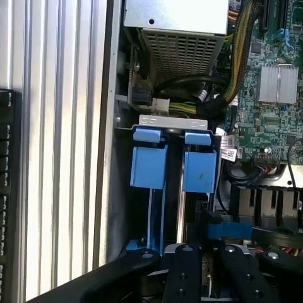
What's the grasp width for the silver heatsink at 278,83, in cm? ~4.4 cm
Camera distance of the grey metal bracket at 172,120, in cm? ~16.1 cm
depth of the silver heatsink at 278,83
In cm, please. ~29.0 cm
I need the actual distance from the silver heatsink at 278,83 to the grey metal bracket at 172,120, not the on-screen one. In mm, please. ~184 mm
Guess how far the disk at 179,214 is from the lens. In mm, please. ~172 mm
